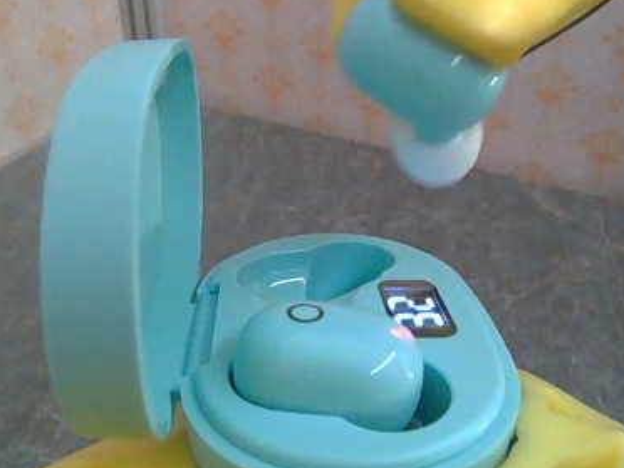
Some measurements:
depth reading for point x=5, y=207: 69 cm
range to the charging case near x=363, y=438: 7 cm
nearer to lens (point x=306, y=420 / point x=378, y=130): point x=306, y=420
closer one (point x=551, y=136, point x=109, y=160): point x=109, y=160
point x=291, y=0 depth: 80 cm
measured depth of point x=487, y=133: 78 cm
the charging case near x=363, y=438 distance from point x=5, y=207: 70 cm
